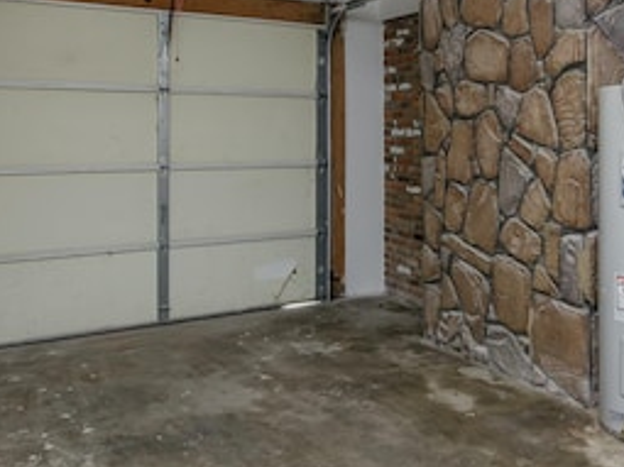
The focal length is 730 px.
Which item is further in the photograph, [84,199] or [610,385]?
[84,199]

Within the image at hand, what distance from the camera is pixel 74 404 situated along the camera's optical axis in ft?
12.9

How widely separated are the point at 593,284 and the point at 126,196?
3315 millimetres

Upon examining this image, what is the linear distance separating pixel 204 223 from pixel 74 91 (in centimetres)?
129

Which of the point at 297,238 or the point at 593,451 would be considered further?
the point at 297,238

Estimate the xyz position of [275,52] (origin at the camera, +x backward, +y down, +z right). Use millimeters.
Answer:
(-5656, -1417, -271)

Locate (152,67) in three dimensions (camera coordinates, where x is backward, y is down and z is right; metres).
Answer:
(-5.31, -1.20, -1.11)

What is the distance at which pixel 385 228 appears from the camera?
6.22 meters

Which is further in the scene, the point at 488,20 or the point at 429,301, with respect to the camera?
the point at 429,301

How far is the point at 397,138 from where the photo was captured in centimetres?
595

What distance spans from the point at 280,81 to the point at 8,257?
2211mm

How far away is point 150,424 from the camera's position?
3632 millimetres

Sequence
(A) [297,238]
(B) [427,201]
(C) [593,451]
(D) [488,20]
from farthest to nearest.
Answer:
(A) [297,238], (B) [427,201], (D) [488,20], (C) [593,451]

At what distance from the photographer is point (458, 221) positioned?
4357 mm

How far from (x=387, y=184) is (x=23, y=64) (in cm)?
284

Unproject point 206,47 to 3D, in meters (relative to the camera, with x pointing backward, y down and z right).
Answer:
(-5.45, -1.39, -0.76)

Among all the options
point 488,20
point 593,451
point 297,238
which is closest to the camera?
point 593,451

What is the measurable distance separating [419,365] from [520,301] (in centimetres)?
75

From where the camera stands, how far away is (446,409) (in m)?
3.59

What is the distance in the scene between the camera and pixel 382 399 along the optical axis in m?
3.77

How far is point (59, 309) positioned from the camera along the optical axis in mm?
5270

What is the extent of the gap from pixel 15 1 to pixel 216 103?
1462 millimetres

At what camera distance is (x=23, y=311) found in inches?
203
